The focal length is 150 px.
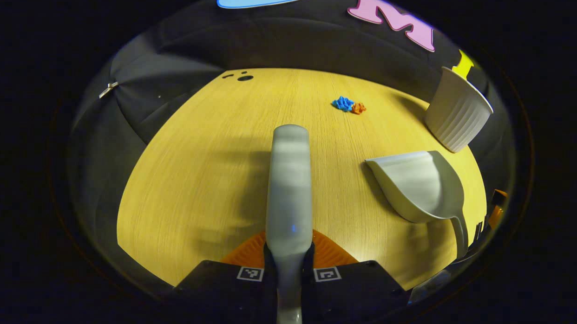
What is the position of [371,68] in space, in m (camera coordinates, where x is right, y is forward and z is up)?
(0.317, 0.391, 0.406)

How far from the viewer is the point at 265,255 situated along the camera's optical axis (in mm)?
87

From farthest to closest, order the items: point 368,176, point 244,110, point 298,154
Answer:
1. point 244,110
2. point 368,176
3. point 298,154

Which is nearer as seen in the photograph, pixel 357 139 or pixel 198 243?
pixel 198 243

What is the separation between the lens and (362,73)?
424 mm

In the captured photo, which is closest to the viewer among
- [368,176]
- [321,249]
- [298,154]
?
[321,249]

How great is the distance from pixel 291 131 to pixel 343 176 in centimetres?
10.9

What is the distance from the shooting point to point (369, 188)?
0.187m

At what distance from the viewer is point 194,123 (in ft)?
0.869

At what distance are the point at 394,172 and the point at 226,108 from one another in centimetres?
35.8

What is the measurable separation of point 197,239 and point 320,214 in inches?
6.37

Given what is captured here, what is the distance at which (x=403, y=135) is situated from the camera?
261 millimetres

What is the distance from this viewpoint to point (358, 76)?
0.441 meters

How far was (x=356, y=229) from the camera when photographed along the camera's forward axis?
0.153 meters

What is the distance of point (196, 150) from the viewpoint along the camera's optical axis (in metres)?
0.219

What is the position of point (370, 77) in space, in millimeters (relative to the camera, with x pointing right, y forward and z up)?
(326, 429, 381)

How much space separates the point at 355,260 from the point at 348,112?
0.311 metres

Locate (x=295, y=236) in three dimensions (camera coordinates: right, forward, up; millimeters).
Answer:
(5, 97, -62)

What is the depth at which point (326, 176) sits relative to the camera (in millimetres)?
199

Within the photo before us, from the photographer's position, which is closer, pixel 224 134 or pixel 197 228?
pixel 197 228

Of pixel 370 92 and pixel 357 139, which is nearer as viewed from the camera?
pixel 357 139

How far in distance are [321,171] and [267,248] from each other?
5.43 inches

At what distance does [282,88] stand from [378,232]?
1.328 ft
